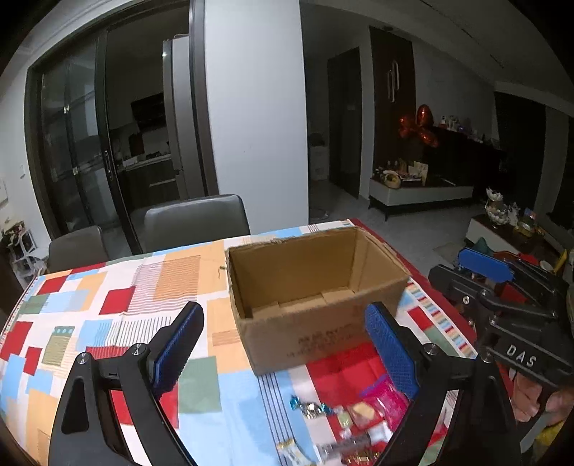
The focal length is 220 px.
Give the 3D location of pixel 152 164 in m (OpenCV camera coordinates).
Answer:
(-1.964, -1.177, 2.709)

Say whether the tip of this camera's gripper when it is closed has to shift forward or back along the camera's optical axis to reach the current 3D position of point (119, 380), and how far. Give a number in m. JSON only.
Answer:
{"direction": "back", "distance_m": 0.077}

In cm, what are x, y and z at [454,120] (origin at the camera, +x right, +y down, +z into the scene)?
(246.5, -177.9, 209.6)

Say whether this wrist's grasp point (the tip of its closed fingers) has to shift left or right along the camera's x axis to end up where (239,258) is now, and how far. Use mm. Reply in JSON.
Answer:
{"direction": "left", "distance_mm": 71}

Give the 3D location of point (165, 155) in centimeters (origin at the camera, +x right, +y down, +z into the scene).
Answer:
(-169.7, -127.4, 265.5)

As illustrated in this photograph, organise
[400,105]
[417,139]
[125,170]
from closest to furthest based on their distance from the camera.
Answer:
[400,105], [417,139], [125,170]

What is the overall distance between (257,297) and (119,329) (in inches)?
12.88

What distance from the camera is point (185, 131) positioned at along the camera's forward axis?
1.212m

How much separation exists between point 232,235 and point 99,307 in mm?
473

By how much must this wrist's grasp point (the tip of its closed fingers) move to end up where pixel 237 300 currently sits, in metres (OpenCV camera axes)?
(-0.065, 0.043, 0.163)

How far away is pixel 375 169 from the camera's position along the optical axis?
2.327m

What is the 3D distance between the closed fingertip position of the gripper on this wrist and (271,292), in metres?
0.273

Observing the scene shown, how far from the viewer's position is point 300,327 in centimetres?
24.2

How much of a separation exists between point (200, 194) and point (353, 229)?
131.1 cm

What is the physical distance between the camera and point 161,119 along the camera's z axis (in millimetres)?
2633

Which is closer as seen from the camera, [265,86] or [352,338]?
[352,338]

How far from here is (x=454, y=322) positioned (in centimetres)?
33.1

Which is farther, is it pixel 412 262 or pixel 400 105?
pixel 400 105

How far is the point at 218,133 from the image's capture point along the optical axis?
114.1 centimetres

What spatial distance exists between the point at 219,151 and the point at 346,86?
2.330 meters

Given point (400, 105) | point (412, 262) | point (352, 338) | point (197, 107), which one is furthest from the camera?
point (400, 105)

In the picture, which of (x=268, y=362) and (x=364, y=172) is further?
(x=364, y=172)

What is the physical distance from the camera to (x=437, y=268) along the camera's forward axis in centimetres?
12.7

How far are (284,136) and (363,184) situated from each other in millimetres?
1703

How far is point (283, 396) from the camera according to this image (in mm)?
268

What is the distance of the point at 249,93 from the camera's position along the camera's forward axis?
41.60 inches

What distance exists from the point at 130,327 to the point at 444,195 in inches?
127.66
